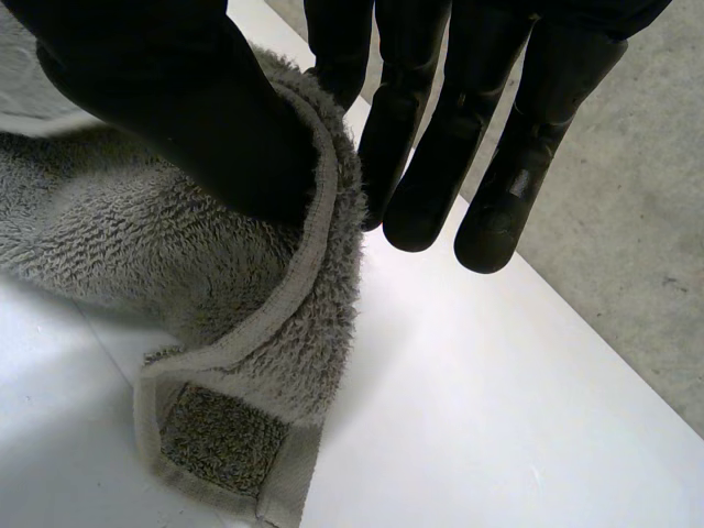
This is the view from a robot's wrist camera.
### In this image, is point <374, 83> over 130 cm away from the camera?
no

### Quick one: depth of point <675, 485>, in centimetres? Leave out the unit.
39.2

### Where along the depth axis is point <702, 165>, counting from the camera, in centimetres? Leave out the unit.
48.3

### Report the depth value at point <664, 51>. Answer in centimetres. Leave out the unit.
47.9

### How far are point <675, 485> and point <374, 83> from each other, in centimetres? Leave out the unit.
60.7

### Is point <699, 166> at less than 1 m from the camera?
yes

